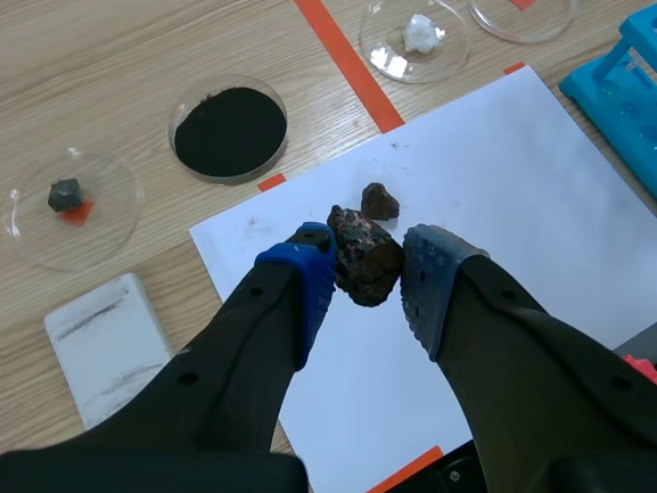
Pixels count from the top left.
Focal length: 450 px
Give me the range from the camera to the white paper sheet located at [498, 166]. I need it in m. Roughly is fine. 0.33 metres
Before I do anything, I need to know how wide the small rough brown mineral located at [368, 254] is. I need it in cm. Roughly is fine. 2 centimetres
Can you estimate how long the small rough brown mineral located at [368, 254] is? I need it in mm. 28 millimetres
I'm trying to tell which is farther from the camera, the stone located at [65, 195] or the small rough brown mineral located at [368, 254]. the stone
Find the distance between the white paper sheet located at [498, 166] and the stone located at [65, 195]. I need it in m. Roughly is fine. 0.30 metres
